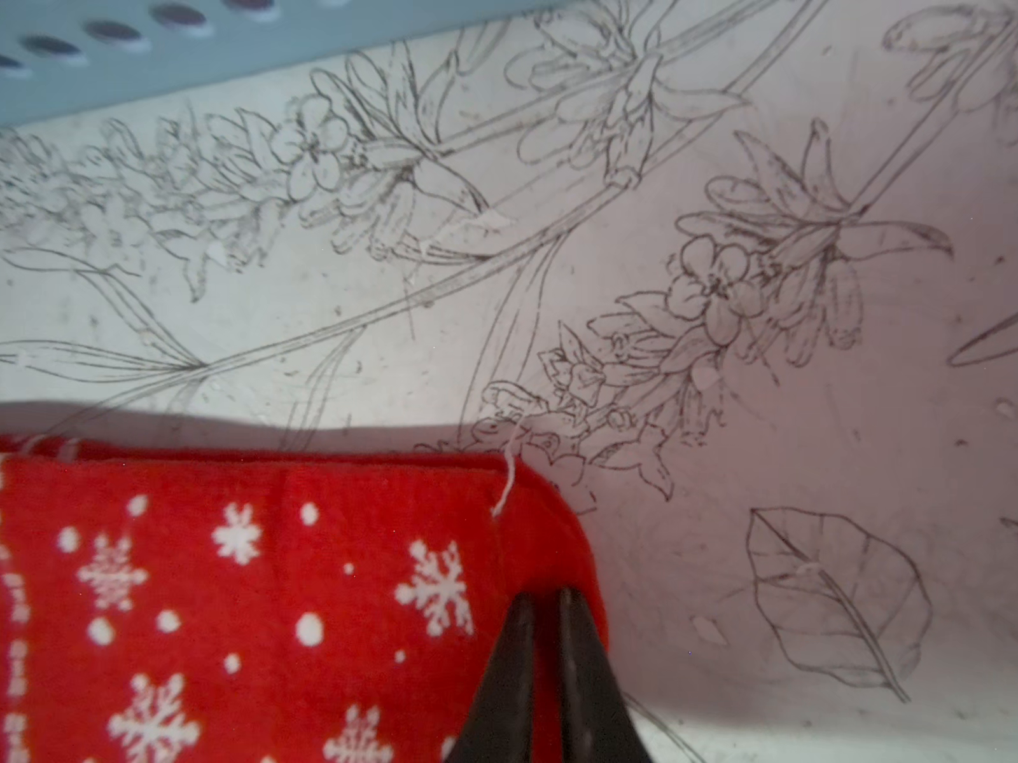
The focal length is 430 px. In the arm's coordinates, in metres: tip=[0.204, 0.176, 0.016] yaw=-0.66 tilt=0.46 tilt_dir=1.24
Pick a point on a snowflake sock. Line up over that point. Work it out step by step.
Snowflake sock: pixel (209, 605)
Where the gripper would land: (547, 619)
Error right in the picture ≈ -0.078 m
Error up in the picture ≈ 0.001 m
Picture right, in the arm's axes = (cos(yaw), sin(yaw)) = (cos(-0.66), sin(-0.66)) = (0.790, -0.613)
Picture up, in the arm's axes = (-sin(yaw), cos(yaw)) = (0.613, 0.790)
Move = error right × picture right + error up × picture up = -0.078 × (0.790, -0.613) + 0.001 × (0.613, 0.790) = (-0.061, 0.049) m
Target = tip + move = (0.204, 0.176) + (-0.061, 0.049) = (0.143, 0.225) m
Length of the move = √((-0.061)² + 0.049²) = 0.078 m
Lined up already (within 0.02 m)? 0.078 ≥ 0.02, so no
